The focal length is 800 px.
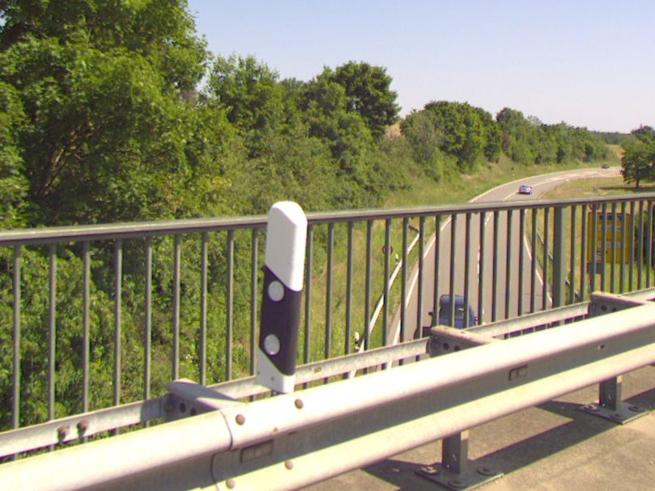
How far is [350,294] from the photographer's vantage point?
4164cm

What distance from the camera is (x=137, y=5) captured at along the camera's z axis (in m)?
15.9

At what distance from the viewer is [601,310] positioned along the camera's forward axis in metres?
40.1

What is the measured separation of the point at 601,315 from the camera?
1597 inches

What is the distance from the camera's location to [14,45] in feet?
50.8

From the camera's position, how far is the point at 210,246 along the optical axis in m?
23.3

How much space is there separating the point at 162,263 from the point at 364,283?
80.6 feet

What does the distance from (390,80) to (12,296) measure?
59.7 meters

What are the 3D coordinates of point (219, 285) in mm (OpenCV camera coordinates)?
(-3789, 1326, 28039)

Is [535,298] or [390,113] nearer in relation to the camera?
[535,298]

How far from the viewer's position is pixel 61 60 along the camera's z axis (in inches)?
594

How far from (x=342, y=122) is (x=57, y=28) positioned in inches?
1759

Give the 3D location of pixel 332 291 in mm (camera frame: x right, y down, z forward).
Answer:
(202, 2166, 40532)

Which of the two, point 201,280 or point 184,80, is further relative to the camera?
point 201,280

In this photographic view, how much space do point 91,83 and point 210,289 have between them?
1307cm

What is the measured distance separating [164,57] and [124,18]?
1.33 m

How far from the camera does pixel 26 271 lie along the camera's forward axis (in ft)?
42.7

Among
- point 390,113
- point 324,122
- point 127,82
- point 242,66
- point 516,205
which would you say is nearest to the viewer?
point 516,205

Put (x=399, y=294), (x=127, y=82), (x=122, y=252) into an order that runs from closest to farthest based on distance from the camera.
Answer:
1. (x=127, y=82)
2. (x=122, y=252)
3. (x=399, y=294)

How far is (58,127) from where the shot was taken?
17427 millimetres

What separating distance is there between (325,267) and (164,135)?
28.5 meters

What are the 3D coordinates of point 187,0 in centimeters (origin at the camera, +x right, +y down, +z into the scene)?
(-283, -475, 1570)

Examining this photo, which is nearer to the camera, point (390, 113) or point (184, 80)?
point (184, 80)
